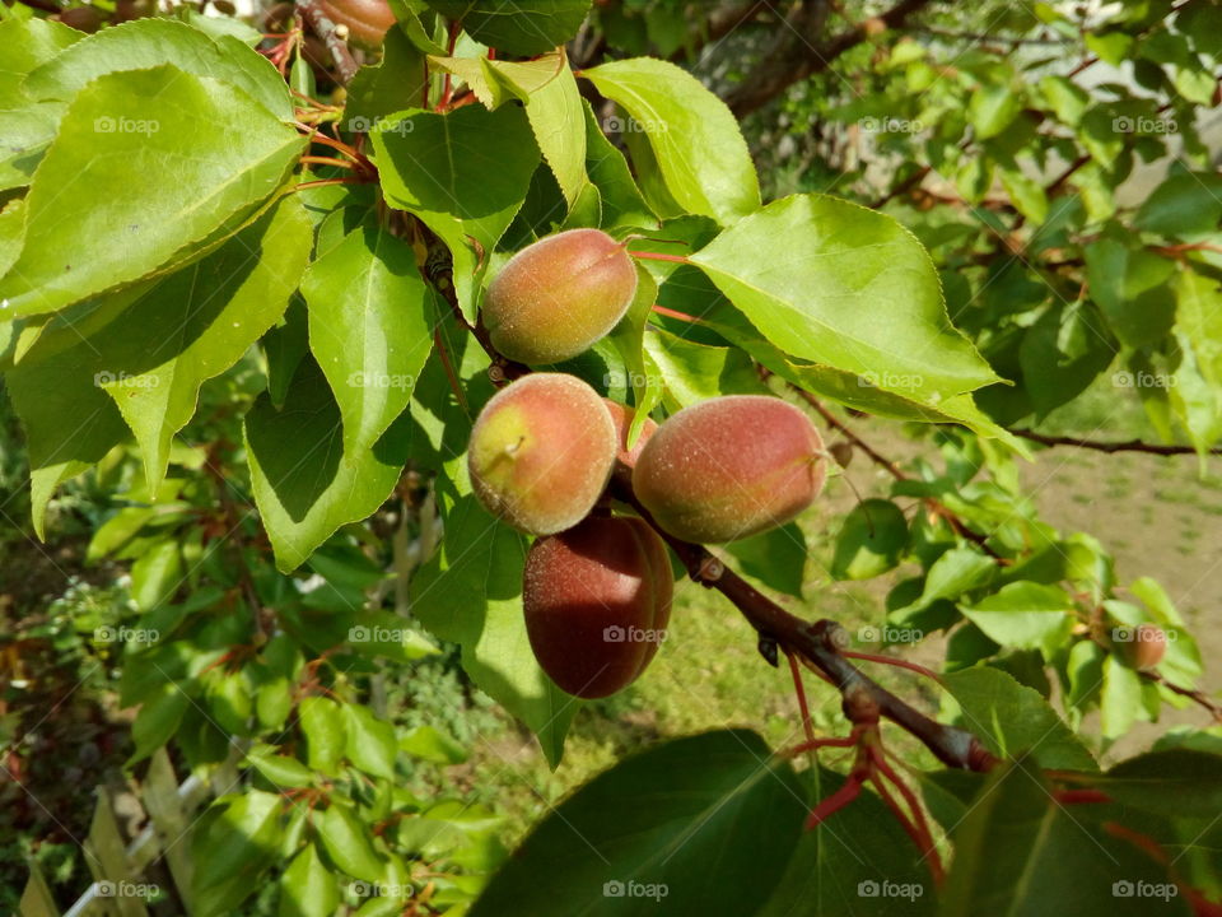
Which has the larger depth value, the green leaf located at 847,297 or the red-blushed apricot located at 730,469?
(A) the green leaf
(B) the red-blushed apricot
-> A
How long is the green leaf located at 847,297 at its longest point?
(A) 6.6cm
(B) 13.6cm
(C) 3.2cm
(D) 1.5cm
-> A
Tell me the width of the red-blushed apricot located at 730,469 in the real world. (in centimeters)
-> 2.6cm
